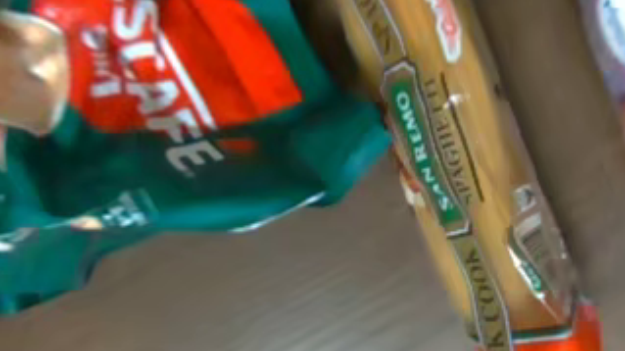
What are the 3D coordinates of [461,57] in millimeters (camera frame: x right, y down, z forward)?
(60, -47, 252)

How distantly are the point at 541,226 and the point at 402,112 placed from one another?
0.261ft

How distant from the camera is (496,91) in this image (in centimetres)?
26.9

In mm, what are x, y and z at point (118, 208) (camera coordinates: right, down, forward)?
(-70, 13, 246)

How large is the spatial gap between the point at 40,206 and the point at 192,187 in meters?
0.053

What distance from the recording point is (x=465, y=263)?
279 mm

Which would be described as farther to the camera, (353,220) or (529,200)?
(353,220)

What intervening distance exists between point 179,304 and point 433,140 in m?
0.176

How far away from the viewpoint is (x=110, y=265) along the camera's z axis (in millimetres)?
365

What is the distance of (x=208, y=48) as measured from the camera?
0.290 metres

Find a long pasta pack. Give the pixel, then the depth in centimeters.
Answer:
(463, 177), 25.7 centimeters

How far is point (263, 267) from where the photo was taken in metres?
0.347

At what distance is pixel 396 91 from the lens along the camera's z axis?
0.280 meters

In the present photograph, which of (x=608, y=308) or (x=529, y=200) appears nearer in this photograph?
(x=529, y=200)

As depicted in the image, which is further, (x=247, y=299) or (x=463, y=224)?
(x=247, y=299)

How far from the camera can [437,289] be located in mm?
327

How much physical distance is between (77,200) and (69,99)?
1.66 inches

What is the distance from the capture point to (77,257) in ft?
1.042
